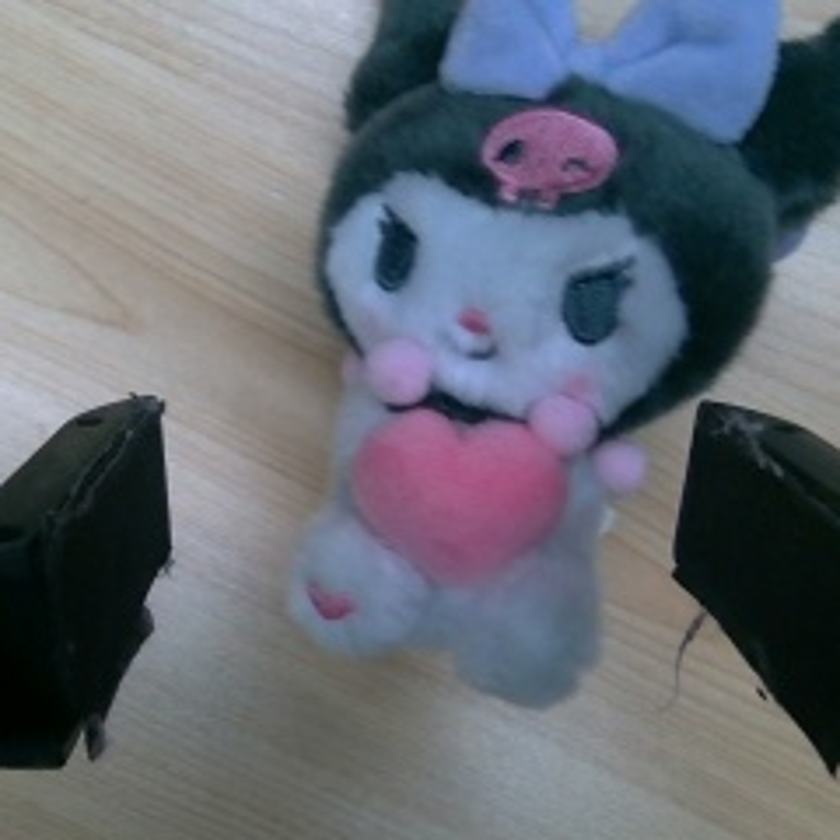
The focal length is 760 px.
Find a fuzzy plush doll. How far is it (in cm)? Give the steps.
Location: (579, 187)
Endpoints: (335, 180), (706, 383)
Apparent span = √((706 - 335)² + (383 - 180)²) = 423 px
True span ≈ 6.4 cm
Depth = focal length × true span / apparent span = 760 × 6.4 / 423 = 11.5 cm
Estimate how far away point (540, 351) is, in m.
0.116
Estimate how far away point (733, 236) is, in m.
0.112
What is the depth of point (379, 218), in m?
0.119
